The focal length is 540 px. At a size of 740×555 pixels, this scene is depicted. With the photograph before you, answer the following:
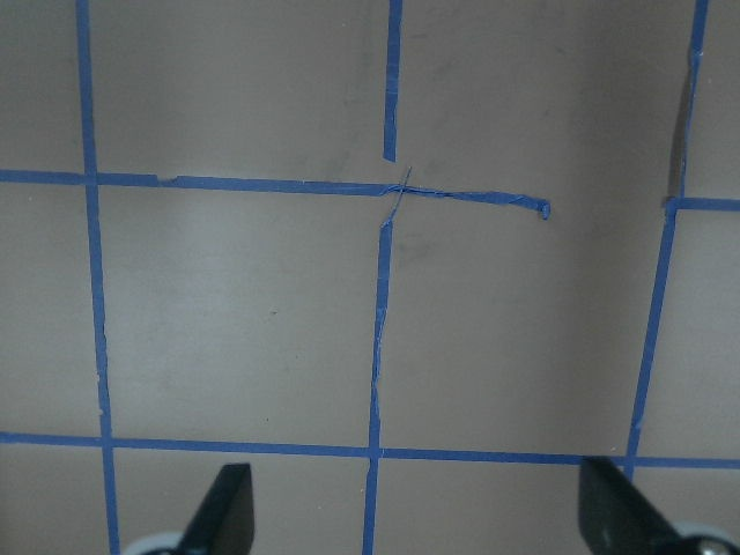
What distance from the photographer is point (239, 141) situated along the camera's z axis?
437 millimetres

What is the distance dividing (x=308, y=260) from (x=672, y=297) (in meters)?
0.32

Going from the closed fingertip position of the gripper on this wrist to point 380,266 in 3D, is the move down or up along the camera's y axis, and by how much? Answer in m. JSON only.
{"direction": "up", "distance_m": 0.067}

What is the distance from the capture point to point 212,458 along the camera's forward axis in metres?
0.50

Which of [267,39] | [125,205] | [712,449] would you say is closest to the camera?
[267,39]

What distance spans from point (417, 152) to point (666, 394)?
0.31 metres

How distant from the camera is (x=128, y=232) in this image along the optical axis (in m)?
0.45

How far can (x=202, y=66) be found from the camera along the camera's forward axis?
424mm

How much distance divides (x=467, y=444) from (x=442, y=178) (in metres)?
0.24

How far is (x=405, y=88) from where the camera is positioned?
42.9 centimetres

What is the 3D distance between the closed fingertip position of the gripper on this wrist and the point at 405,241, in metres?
0.31

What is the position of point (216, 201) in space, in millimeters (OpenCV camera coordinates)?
(-130, -63, 448)

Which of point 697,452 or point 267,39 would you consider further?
point 697,452

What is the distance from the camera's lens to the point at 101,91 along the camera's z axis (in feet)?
1.40

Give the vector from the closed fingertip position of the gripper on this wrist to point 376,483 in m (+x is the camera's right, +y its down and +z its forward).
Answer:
(-0.008, 0.136, 0.345)

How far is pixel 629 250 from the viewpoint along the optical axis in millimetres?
458

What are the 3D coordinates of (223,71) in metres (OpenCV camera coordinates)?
(-0.118, -0.163, 0.425)

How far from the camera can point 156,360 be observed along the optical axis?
47.9 centimetres

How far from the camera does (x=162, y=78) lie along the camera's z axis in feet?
1.40

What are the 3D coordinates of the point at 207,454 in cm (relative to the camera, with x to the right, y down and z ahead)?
(-15.3, 16.5, 49.9)

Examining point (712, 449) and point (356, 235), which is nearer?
point (356, 235)

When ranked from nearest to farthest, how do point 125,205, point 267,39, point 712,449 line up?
point 267,39 < point 125,205 < point 712,449

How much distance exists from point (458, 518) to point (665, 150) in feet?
1.24

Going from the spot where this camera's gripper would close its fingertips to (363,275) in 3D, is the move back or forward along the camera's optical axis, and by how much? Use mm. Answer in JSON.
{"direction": "forward", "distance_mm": 302}

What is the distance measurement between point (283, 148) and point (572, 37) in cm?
24.4

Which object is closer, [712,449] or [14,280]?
[14,280]

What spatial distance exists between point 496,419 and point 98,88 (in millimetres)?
438
